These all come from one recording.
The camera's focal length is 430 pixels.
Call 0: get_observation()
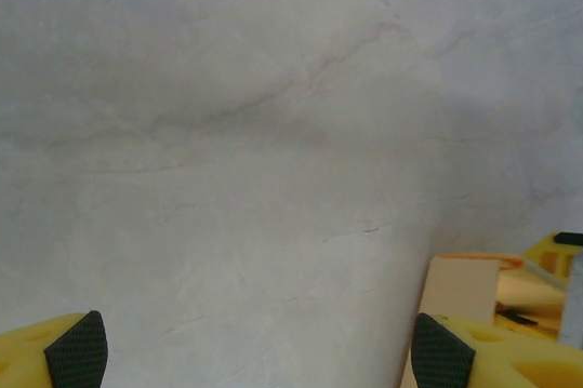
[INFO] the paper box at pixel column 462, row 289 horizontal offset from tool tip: 9 centimetres to the right.
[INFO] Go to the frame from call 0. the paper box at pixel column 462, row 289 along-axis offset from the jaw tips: 8 centimetres.
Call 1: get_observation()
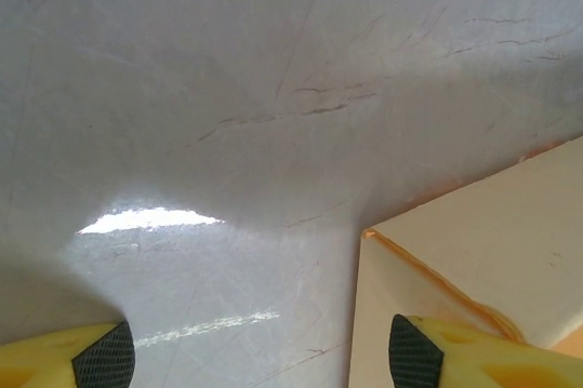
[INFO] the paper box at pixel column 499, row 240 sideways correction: 6 centimetres to the right.
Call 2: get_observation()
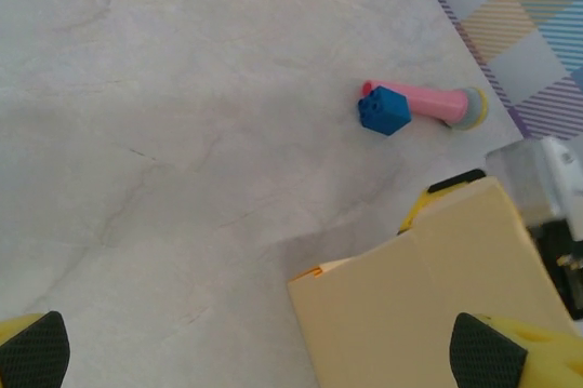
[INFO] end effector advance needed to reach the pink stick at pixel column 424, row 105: 39 centimetres.
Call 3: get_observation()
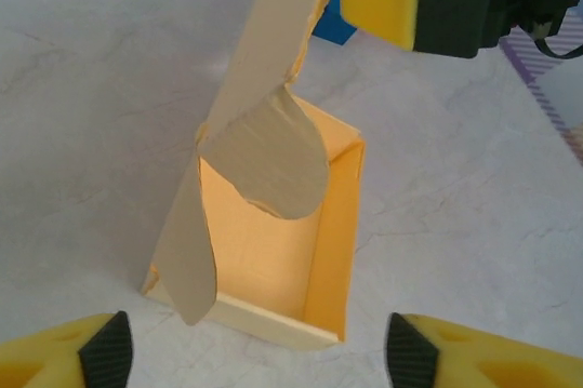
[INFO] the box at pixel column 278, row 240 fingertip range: 19 centimetres.
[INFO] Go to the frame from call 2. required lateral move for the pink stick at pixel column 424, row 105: Right.
